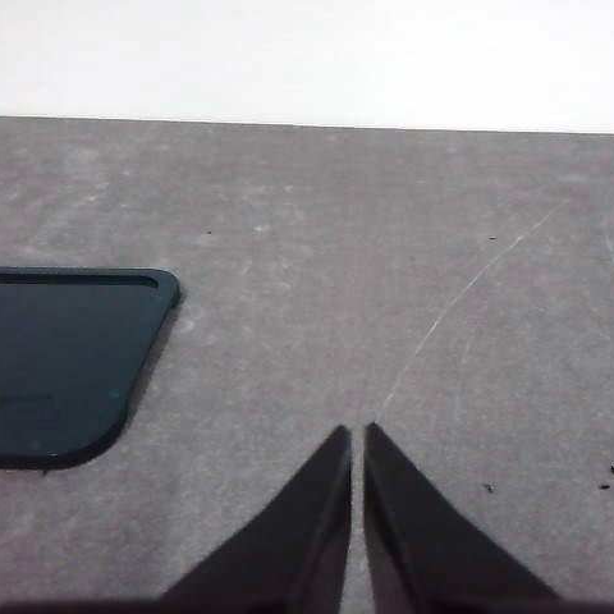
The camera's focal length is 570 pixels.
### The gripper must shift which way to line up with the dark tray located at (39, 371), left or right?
I'd say left.

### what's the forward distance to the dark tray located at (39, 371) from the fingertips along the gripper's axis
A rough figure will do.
Close to 6 inches.

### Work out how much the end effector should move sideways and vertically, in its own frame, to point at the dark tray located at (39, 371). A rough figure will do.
It's 6 inches to the left and 3 inches down in the gripper's frame.

